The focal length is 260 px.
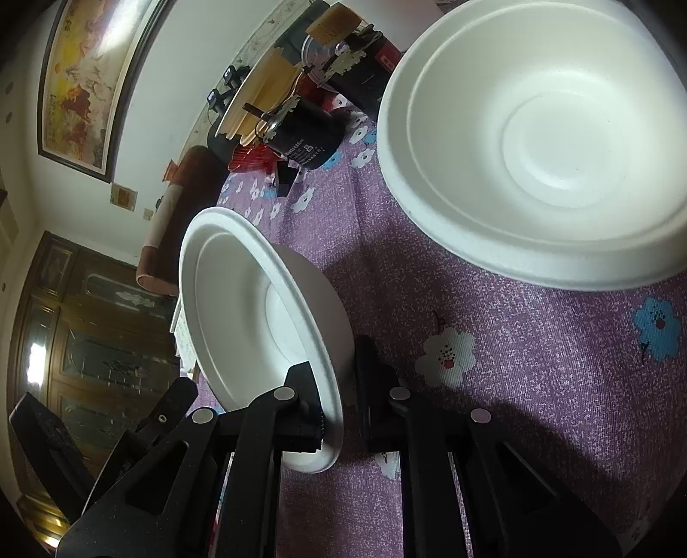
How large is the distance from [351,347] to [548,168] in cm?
10.8

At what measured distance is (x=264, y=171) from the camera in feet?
1.06

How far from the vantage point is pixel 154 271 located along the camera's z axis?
3.450ft

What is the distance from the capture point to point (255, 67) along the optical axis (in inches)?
7.85

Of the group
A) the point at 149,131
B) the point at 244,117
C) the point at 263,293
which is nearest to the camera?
the point at 263,293

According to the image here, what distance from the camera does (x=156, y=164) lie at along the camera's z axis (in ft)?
4.95

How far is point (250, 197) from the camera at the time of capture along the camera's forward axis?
1.153ft

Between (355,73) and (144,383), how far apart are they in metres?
3.31

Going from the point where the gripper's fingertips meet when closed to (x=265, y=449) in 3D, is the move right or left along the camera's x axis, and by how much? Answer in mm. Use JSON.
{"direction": "left", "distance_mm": 20}

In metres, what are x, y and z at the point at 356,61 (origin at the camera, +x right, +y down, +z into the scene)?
(0.010, -0.138, 0.123)

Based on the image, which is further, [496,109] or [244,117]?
[244,117]

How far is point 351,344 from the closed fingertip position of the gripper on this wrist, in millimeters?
30

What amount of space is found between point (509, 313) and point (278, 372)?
13.0 centimetres

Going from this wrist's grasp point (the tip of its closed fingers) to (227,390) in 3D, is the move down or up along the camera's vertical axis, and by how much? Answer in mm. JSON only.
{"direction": "down", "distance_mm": 34}

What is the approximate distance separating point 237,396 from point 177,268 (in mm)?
1260

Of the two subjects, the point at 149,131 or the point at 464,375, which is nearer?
the point at 464,375

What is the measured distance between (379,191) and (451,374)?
10.8 centimetres

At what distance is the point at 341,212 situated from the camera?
0.17 metres

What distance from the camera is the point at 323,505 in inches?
4.34

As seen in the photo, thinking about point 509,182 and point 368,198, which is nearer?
point 509,182

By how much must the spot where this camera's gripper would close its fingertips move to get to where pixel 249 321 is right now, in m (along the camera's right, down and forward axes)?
(-0.057, -0.012, 0.027)

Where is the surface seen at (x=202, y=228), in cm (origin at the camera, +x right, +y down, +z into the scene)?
(-6.4, -2.5, 11.0)

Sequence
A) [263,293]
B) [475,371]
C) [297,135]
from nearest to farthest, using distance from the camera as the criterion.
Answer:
1. [475,371]
2. [263,293]
3. [297,135]

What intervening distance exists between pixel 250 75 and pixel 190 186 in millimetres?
1404

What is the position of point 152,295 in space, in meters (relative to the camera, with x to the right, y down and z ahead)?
(-2.303, 0.168, 2.650)

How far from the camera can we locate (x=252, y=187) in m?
0.36

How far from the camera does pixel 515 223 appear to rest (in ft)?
0.25
